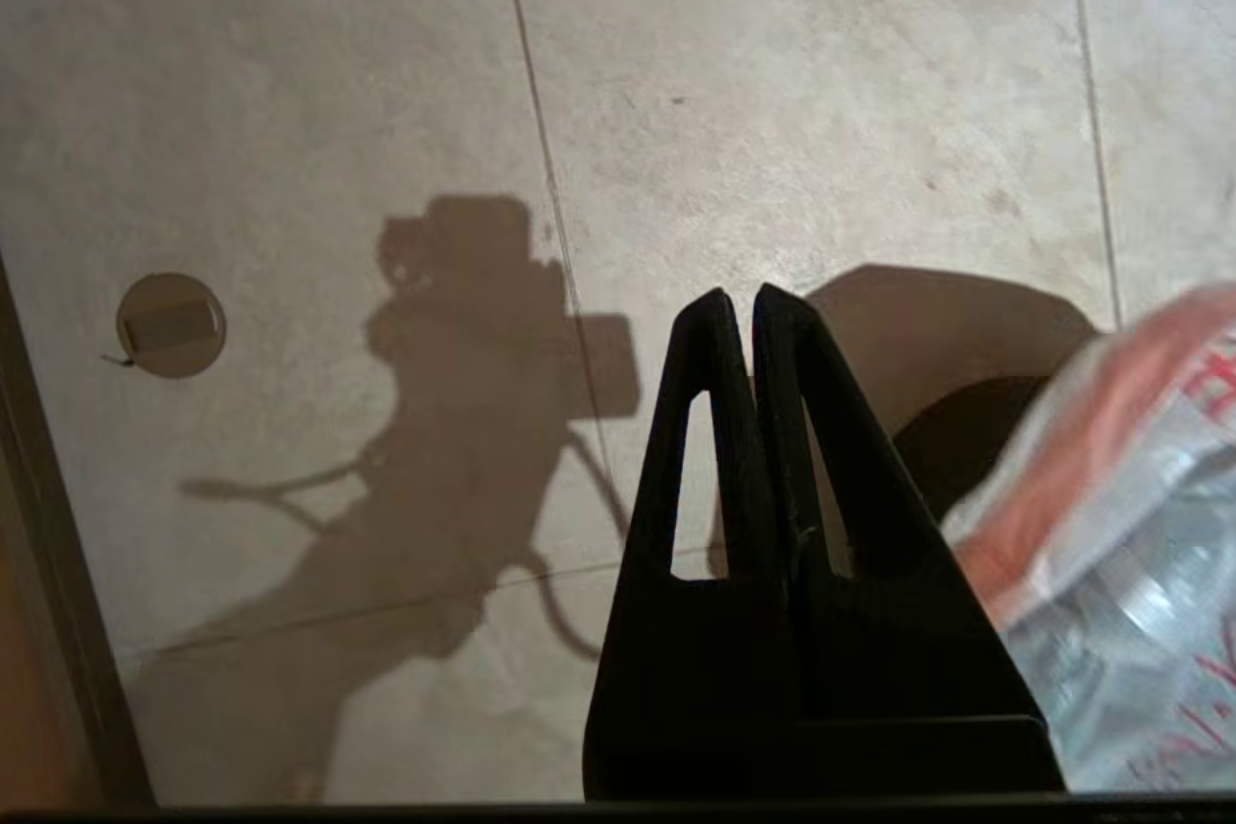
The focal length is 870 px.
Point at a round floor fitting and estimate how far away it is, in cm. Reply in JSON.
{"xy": [170, 326], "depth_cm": 48.4}
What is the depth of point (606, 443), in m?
0.501
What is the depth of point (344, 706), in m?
0.512
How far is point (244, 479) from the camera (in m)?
0.495
